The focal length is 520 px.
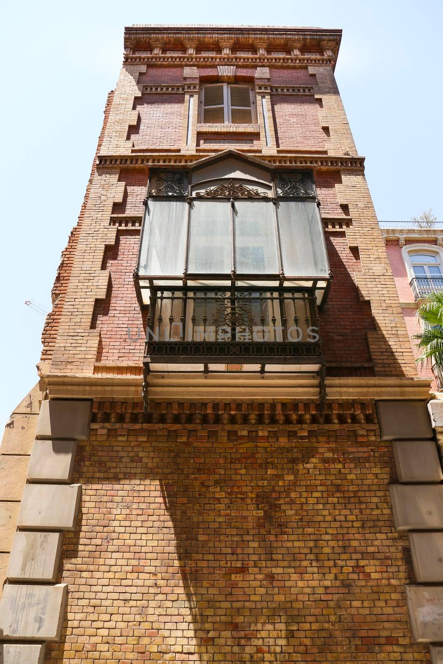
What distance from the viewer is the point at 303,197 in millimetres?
8906

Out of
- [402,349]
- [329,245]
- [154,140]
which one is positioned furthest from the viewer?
[154,140]

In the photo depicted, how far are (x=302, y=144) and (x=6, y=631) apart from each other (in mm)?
10605

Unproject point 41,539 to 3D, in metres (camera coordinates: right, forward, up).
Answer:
(-2.27, 6.59, -2.62)

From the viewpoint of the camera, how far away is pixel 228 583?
6473 millimetres

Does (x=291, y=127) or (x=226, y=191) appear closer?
(x=226, y=191)

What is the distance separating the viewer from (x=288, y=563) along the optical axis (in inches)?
260

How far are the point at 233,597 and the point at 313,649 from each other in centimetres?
107

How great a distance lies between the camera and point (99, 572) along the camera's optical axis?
6.50m

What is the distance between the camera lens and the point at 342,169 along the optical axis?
36.6 feet

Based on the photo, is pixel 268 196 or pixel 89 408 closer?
pixel 89 408

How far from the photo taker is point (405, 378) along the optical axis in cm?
771

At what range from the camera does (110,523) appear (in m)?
6.81

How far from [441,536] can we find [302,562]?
179 cm

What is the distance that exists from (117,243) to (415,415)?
6.00m

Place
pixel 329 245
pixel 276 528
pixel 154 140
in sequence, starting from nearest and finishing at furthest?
pixel 276 528 < pixel 329 245 < pixel 154 140

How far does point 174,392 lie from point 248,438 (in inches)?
48.8

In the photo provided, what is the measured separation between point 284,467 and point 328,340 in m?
2.34

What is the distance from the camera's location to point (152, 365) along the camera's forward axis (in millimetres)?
7266

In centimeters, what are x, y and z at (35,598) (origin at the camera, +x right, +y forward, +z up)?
(-223, 624, -318)

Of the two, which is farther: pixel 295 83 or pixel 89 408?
pixel 295 83

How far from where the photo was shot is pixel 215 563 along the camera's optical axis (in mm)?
6594

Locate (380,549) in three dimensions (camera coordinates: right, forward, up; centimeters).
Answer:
(203, 666, -278)
